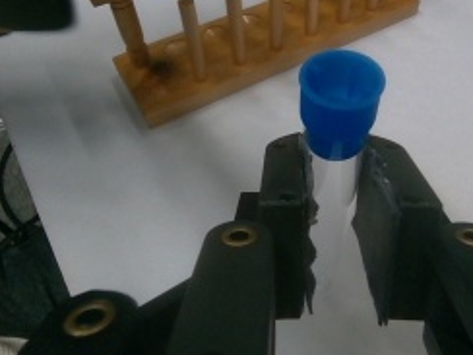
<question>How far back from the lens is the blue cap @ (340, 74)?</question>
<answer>Around 6.9 centimeters.</answer>
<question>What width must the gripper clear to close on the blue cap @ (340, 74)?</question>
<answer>About 1.2 centimeters, judging by the image.</answer>
